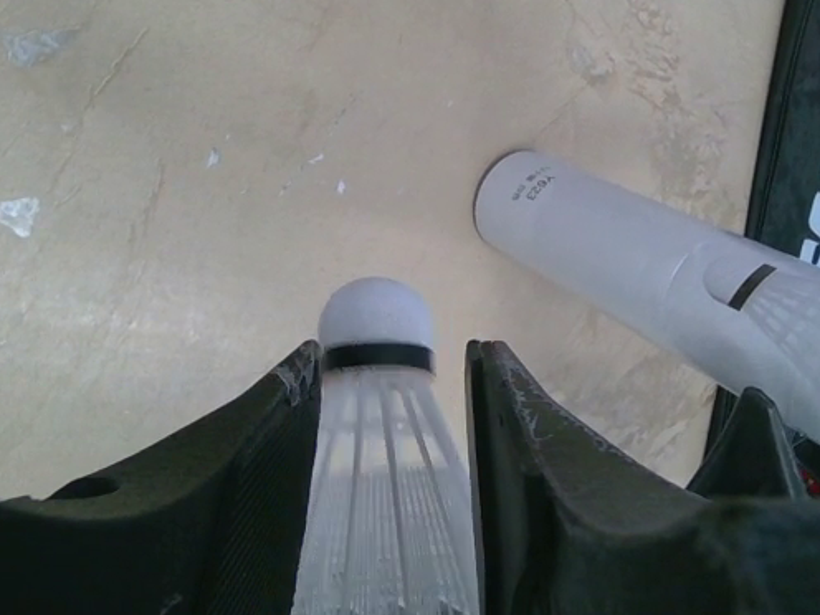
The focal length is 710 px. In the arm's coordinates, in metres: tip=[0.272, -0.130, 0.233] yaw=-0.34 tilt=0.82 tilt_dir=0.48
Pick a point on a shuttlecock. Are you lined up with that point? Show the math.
Shuttlecock: pixel (371, 425)
Spot straight below the gripper: (384, 338)
Gap right in the picture ≈ -0.003 m
Gap up in the picture ≈ -0.020 m
Picture right, in the arm's axes = (cos(yaw), sin(yaw)) = (cos(-0.34), sin(-0.34)) = (0.943, -0.333)
Picture up, in the arm's axes = (-sin(yaw), cos(yaw)) = (0.333, 0.943)
Move = gap right × picture right + gap up × picture up = -0.003 × (0.943, -0.333) + (-0.020) × (0.333, 0.943) = (-0.009, -0.018) m
Goal = tip + move = (0.272, -0.130) + (-0.009, -0.018) = (0.263, -0.148) m
Distance to move = √((-0.009)² + (-0.018)²) = 0.02012 m
Lined up (within 0.02 m)? 0.02012 ≥ 0.02, so no
